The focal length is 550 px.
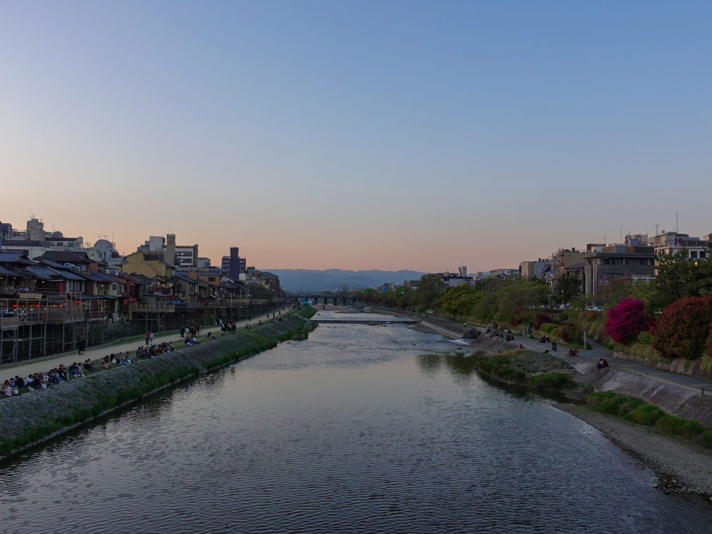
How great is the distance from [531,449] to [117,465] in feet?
65.2

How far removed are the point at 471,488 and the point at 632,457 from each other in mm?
9543

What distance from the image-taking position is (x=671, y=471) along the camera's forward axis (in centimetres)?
2458

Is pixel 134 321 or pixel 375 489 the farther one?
pixel 134 321

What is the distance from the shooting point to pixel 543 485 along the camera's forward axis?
22.9 m

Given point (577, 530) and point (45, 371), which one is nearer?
point (577, 530)

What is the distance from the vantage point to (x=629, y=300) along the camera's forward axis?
49.3 m

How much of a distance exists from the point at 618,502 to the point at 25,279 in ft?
174

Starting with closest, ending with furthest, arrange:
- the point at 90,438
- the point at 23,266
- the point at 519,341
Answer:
the point at 90,438 → the point at 23,266 → the point at 519,341

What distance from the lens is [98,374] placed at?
3678 centimetres

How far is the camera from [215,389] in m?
43.7

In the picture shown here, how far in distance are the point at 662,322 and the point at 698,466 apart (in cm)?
1861

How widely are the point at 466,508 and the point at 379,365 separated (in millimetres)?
38826

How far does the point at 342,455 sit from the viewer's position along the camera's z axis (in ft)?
86.7

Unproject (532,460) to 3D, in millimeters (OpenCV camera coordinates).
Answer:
(8371, 9199, 26138)

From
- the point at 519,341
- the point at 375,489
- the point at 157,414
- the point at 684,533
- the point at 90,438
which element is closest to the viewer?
the point at 684,533

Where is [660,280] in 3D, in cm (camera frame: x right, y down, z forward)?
(2685, 121, 4877)

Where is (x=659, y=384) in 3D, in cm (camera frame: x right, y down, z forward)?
(1951, 754, 3556)

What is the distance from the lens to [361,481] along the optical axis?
23270 mm

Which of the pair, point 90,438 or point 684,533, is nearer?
point 684,533

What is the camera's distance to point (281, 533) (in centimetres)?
1857

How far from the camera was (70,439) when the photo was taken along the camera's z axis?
2844 cm

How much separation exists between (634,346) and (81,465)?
42880 millimetres
